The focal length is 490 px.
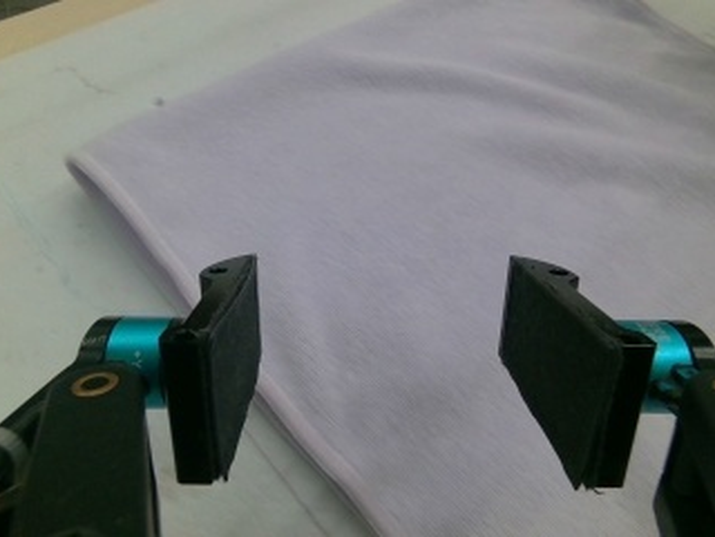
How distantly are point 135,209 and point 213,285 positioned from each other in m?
0.154

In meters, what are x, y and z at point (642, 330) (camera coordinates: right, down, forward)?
(0.047, 0.010, 0.082)

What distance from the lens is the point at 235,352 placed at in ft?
0.275

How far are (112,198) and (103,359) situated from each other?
0.173 metres

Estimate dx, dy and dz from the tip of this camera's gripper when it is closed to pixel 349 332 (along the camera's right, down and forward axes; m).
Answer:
(-0.008, 0.018, 0.080)

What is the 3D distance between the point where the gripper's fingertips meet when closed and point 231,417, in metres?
0.046

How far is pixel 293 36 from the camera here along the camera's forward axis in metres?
0.307

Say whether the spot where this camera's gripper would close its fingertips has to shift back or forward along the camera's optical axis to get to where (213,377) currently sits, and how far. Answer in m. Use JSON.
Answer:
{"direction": "back", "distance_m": 0.041}

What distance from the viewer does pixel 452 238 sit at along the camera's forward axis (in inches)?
8.84

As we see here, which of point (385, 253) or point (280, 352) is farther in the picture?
point (385, 253)

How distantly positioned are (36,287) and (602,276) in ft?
0.796

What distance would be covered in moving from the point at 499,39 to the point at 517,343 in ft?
0.919

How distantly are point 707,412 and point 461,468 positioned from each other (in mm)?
117

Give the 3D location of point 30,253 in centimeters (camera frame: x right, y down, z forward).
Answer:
(-14.2, -0.6, 20.2)

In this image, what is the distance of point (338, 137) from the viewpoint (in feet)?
0.842

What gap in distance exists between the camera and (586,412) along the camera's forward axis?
3.05 inches

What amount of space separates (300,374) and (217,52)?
0.214m

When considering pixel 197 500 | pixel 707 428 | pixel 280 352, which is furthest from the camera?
pixel 280 352

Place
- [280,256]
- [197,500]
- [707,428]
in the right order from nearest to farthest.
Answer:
[707,428] < [197,500] < [280,256]

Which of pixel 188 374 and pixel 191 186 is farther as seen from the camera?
pixel 191 186

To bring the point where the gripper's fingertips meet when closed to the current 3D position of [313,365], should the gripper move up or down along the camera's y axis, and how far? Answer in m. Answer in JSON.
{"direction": "down", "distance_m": 0.030}

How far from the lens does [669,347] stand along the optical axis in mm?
79

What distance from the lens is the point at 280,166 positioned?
9.51 inches

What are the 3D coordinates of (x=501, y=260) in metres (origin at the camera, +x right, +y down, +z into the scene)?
(0.064, -0.004, 0.220)

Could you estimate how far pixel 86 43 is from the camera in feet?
0.947

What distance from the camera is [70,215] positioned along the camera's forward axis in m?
0.215

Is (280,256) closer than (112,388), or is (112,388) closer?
(112,388)
